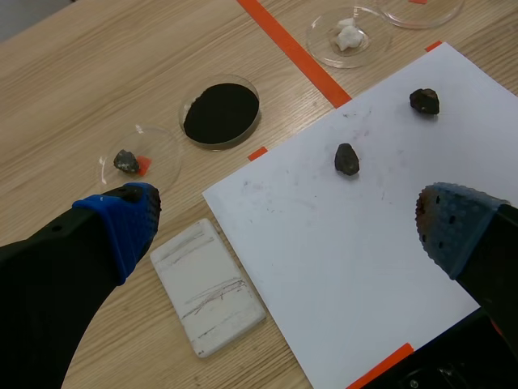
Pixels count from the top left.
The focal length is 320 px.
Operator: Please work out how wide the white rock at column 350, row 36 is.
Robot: 2.6 cm.
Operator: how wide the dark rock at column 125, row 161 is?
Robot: 2.4 cm.
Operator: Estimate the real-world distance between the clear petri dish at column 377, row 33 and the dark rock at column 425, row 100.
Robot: 11.2 cm.
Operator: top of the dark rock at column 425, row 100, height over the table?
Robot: 2.0 cm.
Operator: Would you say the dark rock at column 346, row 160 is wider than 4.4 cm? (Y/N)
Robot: N.
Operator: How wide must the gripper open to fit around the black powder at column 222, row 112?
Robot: 8.1 cm.
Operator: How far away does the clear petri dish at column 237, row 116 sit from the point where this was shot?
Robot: 33.6 cm.
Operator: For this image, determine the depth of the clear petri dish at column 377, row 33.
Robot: 34.9 cm.
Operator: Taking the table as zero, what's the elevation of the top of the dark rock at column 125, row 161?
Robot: 2.0 cm.
